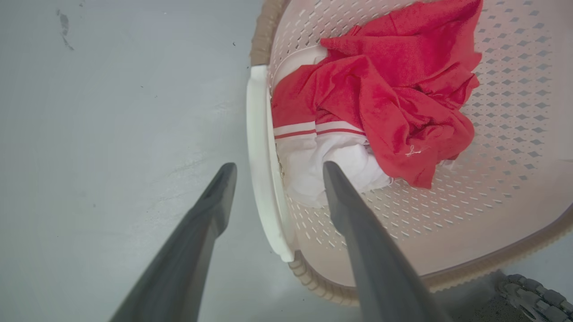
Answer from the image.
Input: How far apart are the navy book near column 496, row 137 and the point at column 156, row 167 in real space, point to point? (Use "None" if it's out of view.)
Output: None
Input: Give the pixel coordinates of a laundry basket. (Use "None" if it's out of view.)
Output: column 492, row 147
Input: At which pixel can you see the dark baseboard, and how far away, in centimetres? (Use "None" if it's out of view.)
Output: None
